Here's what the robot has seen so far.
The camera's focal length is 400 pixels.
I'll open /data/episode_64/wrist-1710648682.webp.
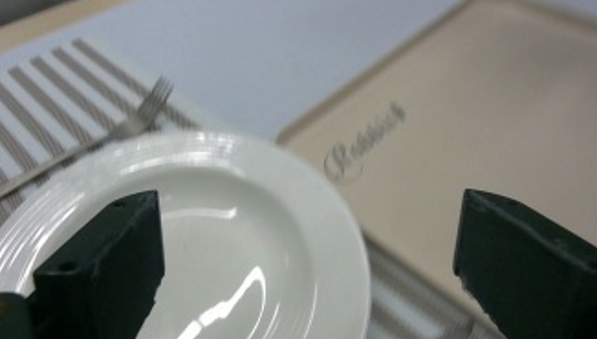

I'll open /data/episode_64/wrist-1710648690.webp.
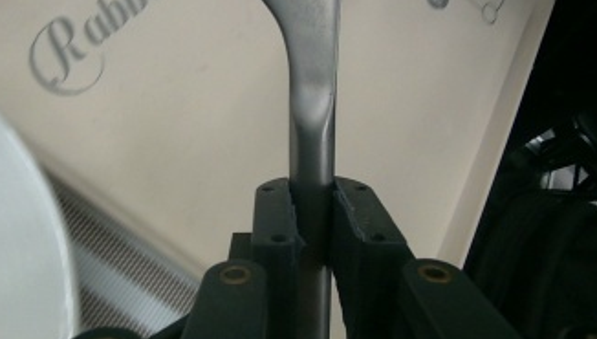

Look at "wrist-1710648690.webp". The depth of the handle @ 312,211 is 0.091 metres.
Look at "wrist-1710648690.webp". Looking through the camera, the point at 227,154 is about 0.190 metres away.
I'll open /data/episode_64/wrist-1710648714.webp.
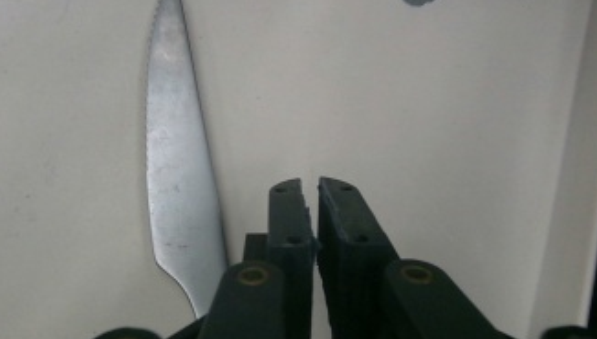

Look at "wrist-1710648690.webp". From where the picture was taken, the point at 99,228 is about 0.153 metres away.
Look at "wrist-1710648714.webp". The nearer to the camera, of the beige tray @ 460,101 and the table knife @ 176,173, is the table knife.
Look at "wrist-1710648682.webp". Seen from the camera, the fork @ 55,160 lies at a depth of 0.313 metres.
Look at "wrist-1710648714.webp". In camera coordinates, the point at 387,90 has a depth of 0.152 metres.
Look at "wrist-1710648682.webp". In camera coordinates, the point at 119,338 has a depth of 0.072 metres.
